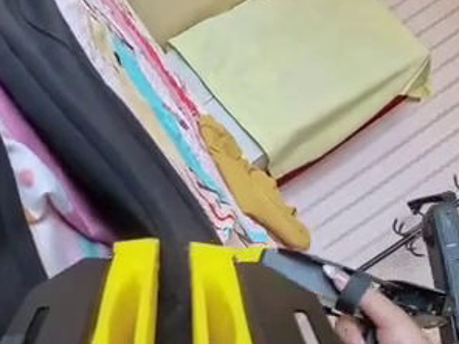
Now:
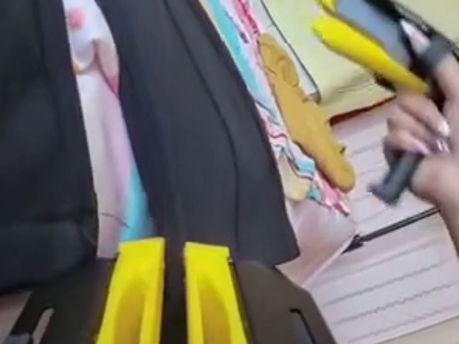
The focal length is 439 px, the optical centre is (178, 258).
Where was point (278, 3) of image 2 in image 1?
[214, 76]
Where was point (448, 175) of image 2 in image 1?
moved
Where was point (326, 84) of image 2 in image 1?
[271, 145]
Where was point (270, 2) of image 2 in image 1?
[207, 76]
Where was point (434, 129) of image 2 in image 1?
moved
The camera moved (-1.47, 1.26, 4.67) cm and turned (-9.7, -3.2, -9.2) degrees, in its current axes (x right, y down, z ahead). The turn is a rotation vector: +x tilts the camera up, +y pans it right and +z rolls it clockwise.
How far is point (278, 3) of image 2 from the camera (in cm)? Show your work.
Match in image 1: (214, 76)
Lens distortion: too large to triangulate
Depth by eye ≈ 196.7 cm
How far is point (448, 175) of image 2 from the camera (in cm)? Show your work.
Match in image 1: it moved, so can't triangulate
Depth by eye ≈ 26.3 cm
